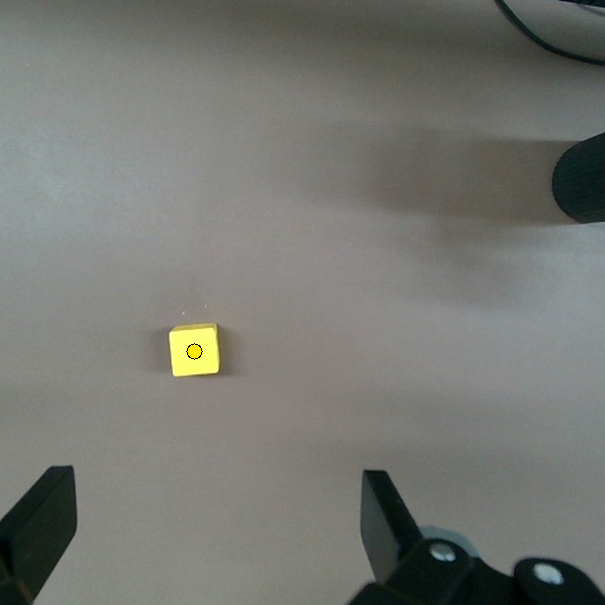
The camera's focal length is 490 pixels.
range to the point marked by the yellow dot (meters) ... 0.526
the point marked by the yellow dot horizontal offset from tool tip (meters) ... 0.051 to the left
